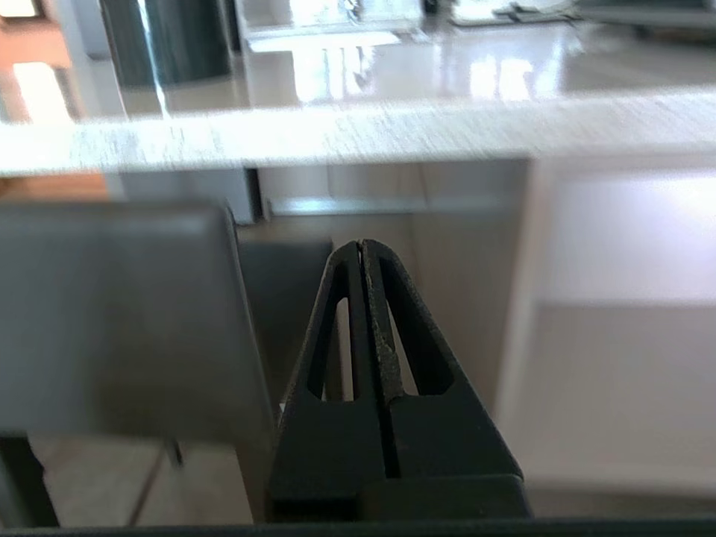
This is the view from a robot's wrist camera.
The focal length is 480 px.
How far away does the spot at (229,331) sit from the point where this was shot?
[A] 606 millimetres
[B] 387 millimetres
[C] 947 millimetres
B
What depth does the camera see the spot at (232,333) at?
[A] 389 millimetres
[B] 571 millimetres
A
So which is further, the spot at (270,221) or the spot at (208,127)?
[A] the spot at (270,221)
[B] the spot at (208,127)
A
